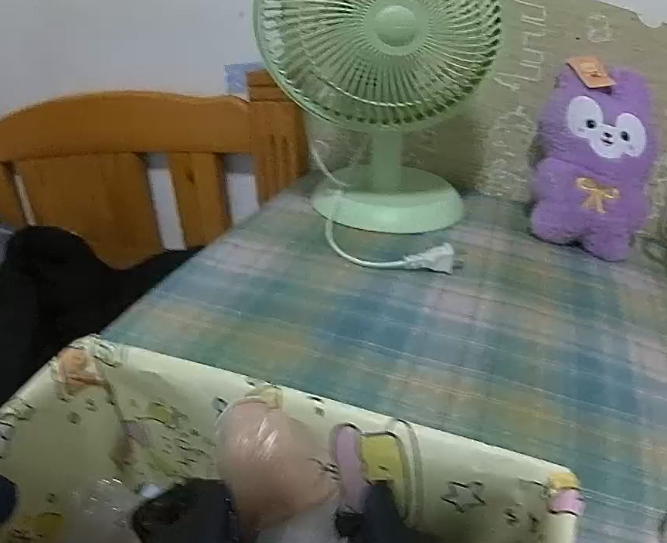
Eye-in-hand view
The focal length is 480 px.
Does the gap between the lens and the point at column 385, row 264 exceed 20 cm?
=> yes
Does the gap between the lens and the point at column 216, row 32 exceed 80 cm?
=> no
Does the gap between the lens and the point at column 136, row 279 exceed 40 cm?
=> yes
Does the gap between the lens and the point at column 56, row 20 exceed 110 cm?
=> no
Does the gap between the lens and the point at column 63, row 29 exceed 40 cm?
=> yes
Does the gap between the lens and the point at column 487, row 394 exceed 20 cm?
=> yes
